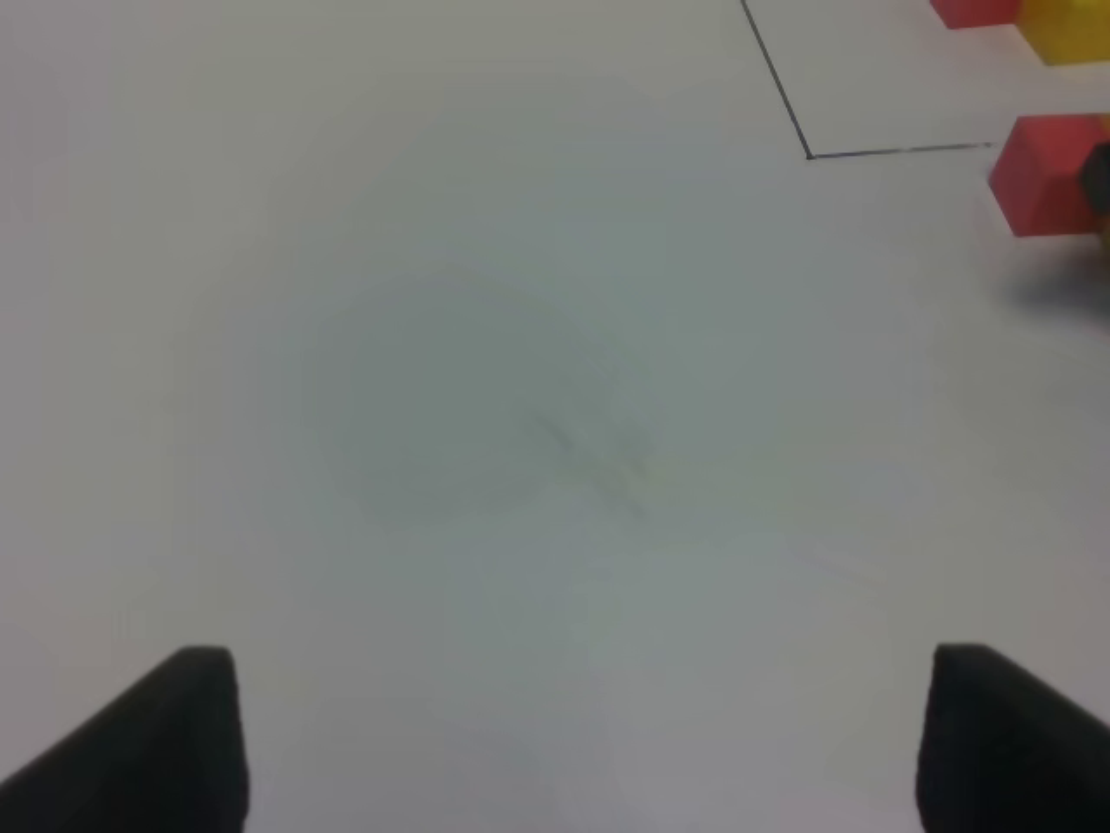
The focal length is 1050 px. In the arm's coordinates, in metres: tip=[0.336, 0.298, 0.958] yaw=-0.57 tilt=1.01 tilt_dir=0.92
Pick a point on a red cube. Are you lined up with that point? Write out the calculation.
Red cube: at (1034, 181)
Where the gripper would land, going straight down: below the picture
Gap right in the picture: about 0.236 m
Gap up in the picture: about 0.313 m
Picture right, in the arm's axes = (cos(yaw), sin(yaw)) = (cos(-0.57), sin(-0.57)) = (0.842, -0.540)
Picture up, in the arm's axes = (-sin(yaw), cos(yaw)) = (0.540, 0.842)
Move = gap right * picture right + gap up * picture up = 0.236 * (0.842, -0.540) + 0.313 * (0.540, 0.842) = (0.368, 0.136) m
New position = tip + move = (0.336, 0.298) + (0.368, 0.136) = (0.704, 0.434) m
Distance to move = sqrt(0.368^2 + 0.136^2) = 0.392 m
Lined up (within 0.02 m)? 0.392 >= 0.02, so no
